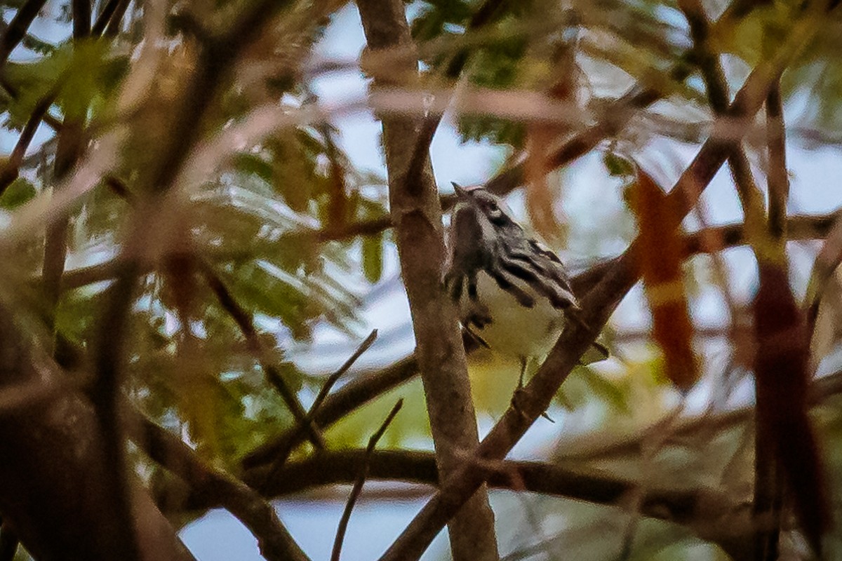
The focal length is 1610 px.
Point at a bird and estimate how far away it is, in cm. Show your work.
Pixel: (506, 282)
Opposite edges: (453, 184), (582, 363)
Size in the image = sqrt((582 - 453)^2 + (363 - 184)^2) = 221 px
Real size: about 10.0 cm
Depth = focal length * real size / size in the image = 1610 * 10.0 / 221 = 72.9 cm
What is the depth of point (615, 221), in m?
0.568
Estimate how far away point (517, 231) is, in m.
0.760
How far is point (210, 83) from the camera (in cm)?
36.4
